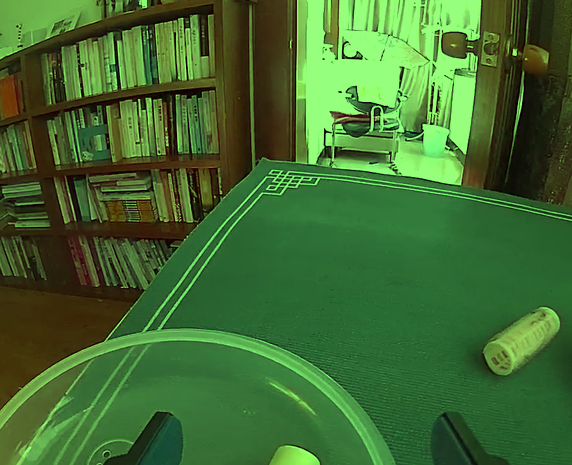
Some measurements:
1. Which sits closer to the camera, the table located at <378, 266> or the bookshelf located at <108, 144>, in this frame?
The table.
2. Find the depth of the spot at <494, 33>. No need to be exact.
48 cm.
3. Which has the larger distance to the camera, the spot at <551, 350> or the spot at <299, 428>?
The spot at <551, 350>.
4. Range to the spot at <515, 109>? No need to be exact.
82 cm.
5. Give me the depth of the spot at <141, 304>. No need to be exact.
31 cm.
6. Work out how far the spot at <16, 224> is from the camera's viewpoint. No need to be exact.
149 cm.
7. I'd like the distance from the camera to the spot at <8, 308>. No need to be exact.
148 cm.
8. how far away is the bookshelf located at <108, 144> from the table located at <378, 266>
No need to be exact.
123 cm.
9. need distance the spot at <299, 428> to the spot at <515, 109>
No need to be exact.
93 cm.
